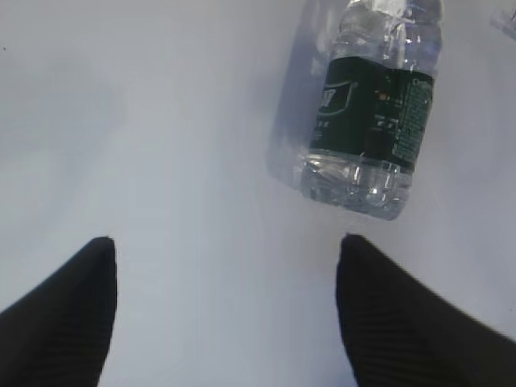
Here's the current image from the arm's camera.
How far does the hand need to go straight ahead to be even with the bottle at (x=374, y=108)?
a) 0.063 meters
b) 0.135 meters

b

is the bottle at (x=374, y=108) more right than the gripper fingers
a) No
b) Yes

b

